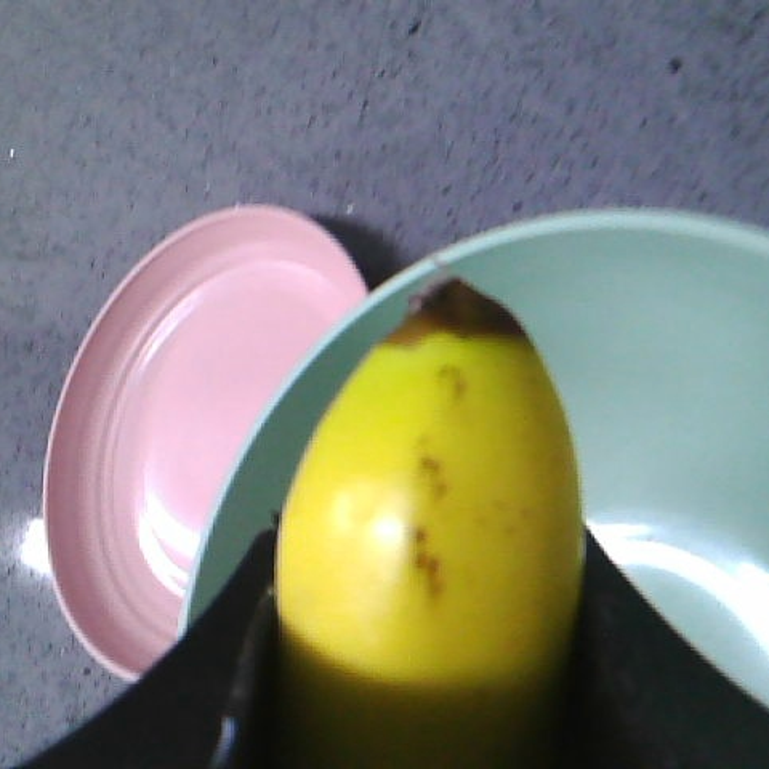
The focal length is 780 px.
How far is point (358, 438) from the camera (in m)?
0.083
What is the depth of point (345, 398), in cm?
9.0
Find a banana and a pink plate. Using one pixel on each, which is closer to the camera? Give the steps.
Banana: pixel (431, 545), depth ≈ 7.6 cm
Pink plate: pixel (188, 351), depth ≈ 37.5 cm
Compare the depths: 7.6 < 37.5
Closer to the camera: banana
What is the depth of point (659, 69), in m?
0.284
